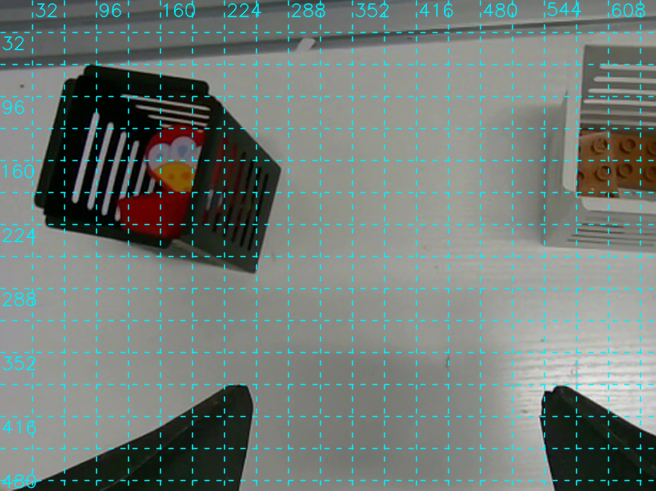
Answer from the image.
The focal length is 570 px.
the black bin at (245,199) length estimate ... 12.8cm
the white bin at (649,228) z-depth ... 28.8cm
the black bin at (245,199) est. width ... 8.4cm
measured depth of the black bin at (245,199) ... 33.4cm
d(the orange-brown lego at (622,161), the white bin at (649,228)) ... 7.8cm
